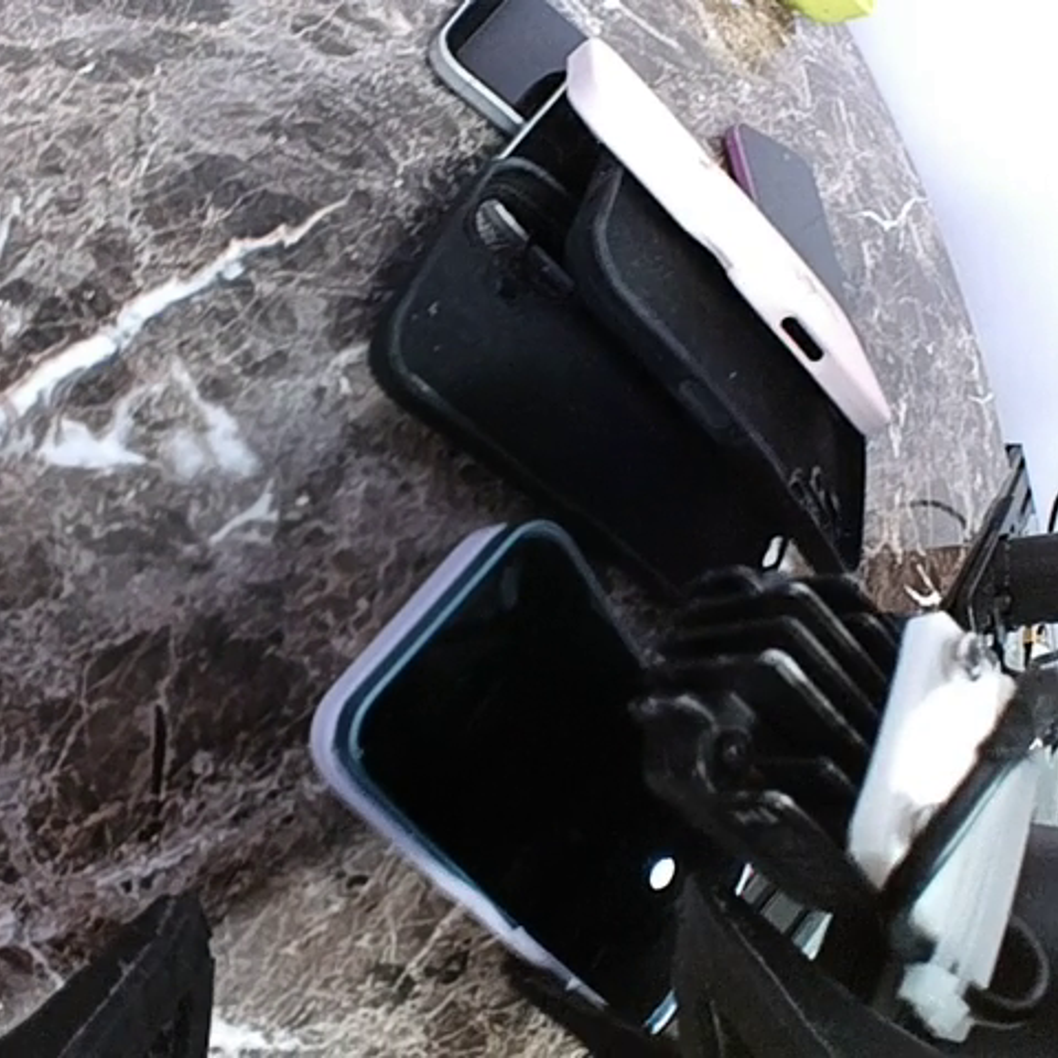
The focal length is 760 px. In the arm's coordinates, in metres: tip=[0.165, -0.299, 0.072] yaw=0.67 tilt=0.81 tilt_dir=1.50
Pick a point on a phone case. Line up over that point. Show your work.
Phone case: pixel (794, 419)
Spot straight below the gripper: (265, 838)
Gap right in the image ≈ 0.165 m
Gap up in the image ≈ 0.107 m
Image right, in the arm's axes = (cos(yaw), sin(yaw)) = (cos(0.67), sin(0.67)) = (0.784, 0.621)
Image up, in the arm's axes = (-sin(yaw), cos(yaw)) = (-0.621, 0.784)
Move = gap right × image right + gap up × image up = 0.165 × (0.784, 0.621) + 0.107 × (-0.621, 0.784) = (0.063, 0.186) m
Goal = tip + move = (0.165, -0.299) + (0.063, 0.186) = (0.228, -0.113) m
Length of the move = √(0.063² + 0.186²) = 0.196 m
Already lined up (within 0.02 m)? 0.196 ≥ 0.02, so no
